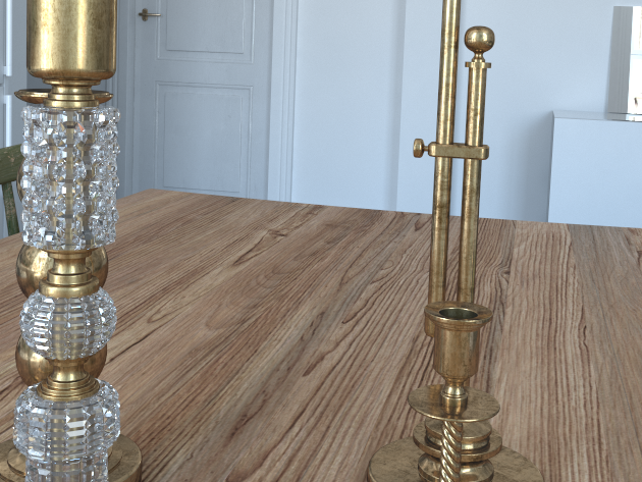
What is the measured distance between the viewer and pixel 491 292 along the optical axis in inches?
41.6

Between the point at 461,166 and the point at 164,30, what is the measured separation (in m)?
1.74

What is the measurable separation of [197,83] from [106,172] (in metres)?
4.45

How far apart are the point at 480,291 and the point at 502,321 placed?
114mm

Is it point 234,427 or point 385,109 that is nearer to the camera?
point 234,427

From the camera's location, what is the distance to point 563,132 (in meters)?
3.75

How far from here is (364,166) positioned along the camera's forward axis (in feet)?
15.0

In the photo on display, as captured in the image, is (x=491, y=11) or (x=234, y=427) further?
(x=491, y=11)

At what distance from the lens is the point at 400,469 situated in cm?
60

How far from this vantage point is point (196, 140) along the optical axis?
4802mm

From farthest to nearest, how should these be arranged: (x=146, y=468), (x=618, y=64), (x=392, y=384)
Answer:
(x=618, y=64), (x=392, y=384), (x=146, y=468)

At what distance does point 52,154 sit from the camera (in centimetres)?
38

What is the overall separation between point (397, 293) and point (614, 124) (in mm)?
2942

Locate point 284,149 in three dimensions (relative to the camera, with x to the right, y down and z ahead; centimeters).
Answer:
(-19, -47, 461)

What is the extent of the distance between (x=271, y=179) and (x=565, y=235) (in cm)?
334

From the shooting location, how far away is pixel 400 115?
426cm

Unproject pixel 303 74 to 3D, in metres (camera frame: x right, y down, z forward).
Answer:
(-0.09, -0.85, 4.54)

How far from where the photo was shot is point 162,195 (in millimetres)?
1602

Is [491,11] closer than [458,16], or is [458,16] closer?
[458,16]

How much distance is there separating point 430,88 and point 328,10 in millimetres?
693

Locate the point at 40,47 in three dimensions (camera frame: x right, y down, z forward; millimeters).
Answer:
(-118, -82, 374)

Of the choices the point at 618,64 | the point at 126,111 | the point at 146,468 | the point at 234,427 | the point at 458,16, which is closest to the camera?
the point at 458,16

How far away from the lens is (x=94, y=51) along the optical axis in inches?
14.9
